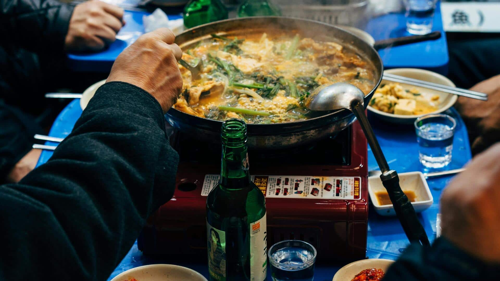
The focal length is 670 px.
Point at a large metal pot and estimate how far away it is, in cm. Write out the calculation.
Location: (279, 129)
Edges: (168, 111), (381, 63)
Span in pixels = √((381 − 168)² + (111 − 63)²) = 218 px
Real span ≈ 34.1 cm
Distance from the camera = focal length × real span / span in pixels = 670 × 34.1 / 218 = 104.8 cm
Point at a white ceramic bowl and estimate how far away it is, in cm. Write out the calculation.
Location: (160, 274)
Edges: (112, 279), (202, 275)
Span in pixels = √((202 − 112)² + (279 − 275)²) = 90 px
Real span ≈ 13.2 cm
Distance from the camera = focal length × real span / span in pixels = 670 × 13.2 / 90 = 98.3 cm
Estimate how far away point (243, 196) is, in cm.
90.9
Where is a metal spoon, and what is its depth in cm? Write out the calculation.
Location: (389, 175)
Edges: (330, 85), (428, 244)
Span in pixels = √((428 − 330)² + (244 − 85)²) = 187 px
Real span ≈ 27.3 cm
Distance from the camera = focal length × real span / span in pixels = 670 × 27.3 / 187 = 97.8 cm
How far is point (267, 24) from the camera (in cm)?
139.2
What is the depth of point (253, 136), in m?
1.004
